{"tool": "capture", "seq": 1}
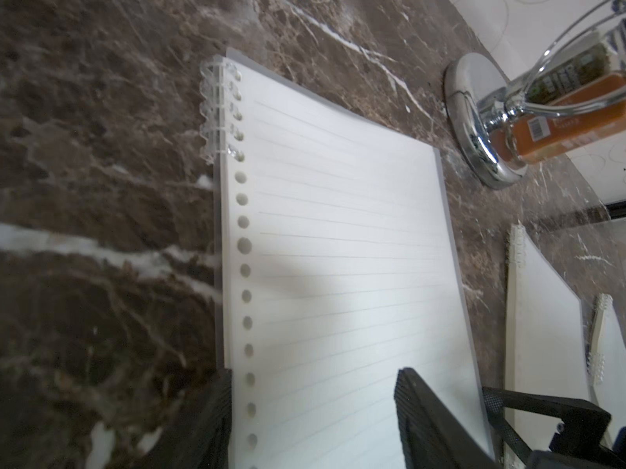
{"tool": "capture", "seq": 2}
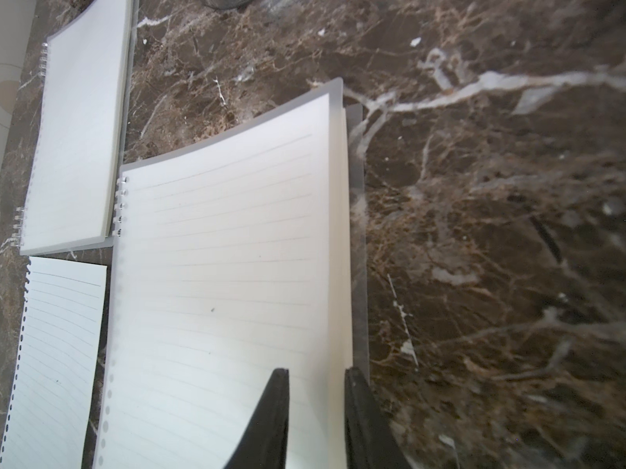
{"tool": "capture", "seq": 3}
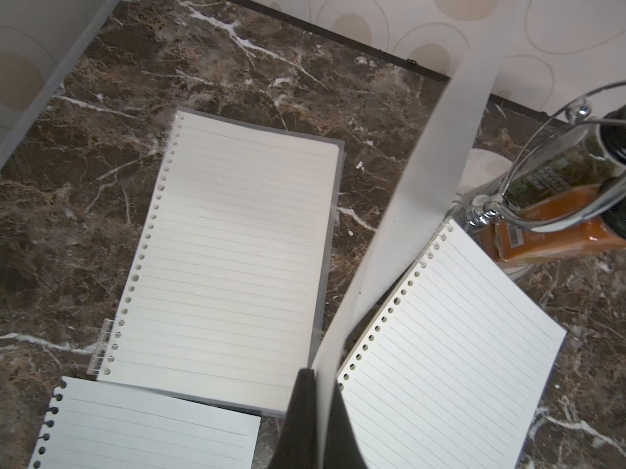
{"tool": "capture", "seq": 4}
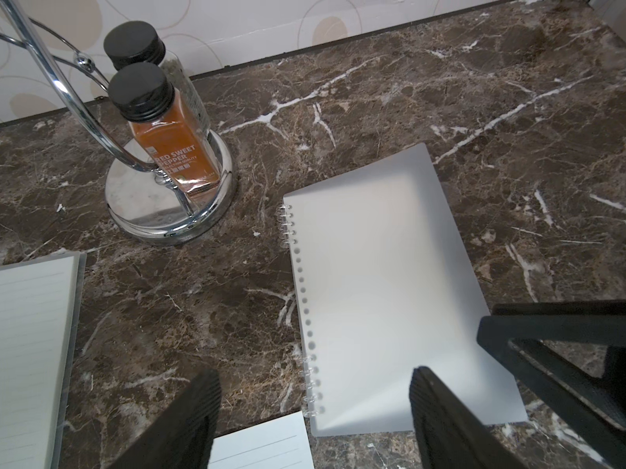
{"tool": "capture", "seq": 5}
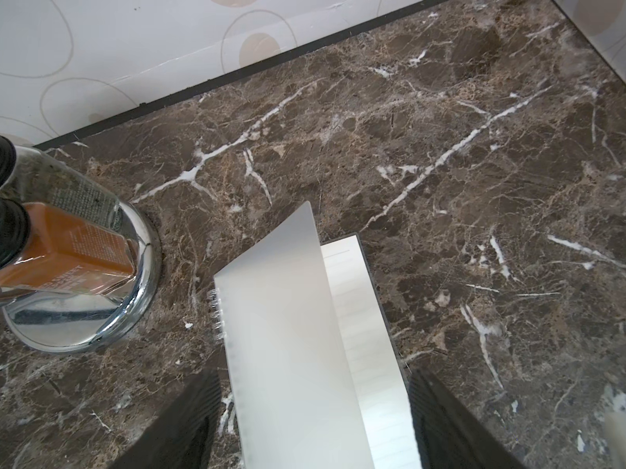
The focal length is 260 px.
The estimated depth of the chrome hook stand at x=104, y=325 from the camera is 23.7 centimeters.
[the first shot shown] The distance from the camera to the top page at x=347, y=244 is 15.4 centimeters.
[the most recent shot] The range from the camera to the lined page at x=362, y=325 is 24.5 centimeters.
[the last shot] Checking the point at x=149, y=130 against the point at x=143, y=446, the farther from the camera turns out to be the point at x=149, y=130.
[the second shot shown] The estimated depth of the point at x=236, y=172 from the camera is 16.0 centimeters.
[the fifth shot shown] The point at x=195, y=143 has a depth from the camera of 30.4 centimeters.
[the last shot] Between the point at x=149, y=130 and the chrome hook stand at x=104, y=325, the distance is 20.5 centimeters.
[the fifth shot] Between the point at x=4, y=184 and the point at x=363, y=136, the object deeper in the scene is the point at x=363, y=136.
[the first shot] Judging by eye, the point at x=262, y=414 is 11.0 centimeters from the camera.
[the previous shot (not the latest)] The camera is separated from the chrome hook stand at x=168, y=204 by 27.9 centimeters.
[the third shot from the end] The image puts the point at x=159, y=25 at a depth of 32.3 centimeters.
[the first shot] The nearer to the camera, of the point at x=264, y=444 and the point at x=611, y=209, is the point at x=264, y=444.
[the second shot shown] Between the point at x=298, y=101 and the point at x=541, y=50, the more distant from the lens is the point at x=298, y=101.
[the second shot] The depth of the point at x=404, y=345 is 10.7 centimeters.
